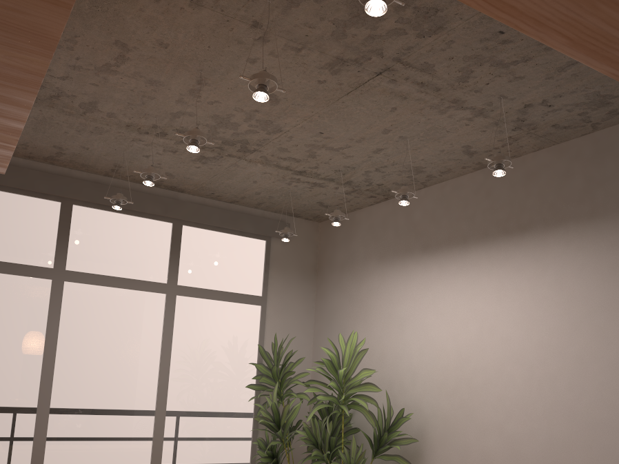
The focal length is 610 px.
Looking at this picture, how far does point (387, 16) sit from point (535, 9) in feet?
4.04

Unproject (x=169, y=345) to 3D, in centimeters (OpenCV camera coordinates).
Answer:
(-132, 107, 564)

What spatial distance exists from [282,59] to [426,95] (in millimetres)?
897

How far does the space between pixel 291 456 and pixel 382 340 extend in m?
1.71

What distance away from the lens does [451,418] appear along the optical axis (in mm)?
4616

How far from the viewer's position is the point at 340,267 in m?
6.30

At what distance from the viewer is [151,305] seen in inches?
221

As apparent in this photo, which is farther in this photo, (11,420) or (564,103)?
(11,420)

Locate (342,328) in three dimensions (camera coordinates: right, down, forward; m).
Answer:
(0.34, 0.97, 6.07)

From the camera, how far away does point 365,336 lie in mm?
5722

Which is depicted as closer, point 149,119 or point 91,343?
point 149,119

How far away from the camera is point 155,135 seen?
180 inches

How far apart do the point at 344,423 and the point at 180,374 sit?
5.40ft

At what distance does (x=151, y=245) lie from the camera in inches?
226

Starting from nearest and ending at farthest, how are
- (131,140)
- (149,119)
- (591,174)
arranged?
(591,174), (149,119), (131,140)

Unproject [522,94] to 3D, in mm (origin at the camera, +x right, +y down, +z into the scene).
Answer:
(1227, -786, 3620)

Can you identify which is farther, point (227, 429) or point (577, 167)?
point (227, 429)

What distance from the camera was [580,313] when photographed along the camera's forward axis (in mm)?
3878

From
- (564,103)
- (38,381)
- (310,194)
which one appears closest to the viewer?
(564,103)

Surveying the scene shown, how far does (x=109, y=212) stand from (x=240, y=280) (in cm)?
143

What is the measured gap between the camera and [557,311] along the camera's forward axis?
4015 mm

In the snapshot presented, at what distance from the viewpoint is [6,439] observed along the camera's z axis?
479 centimetres

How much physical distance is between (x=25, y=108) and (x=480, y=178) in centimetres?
351
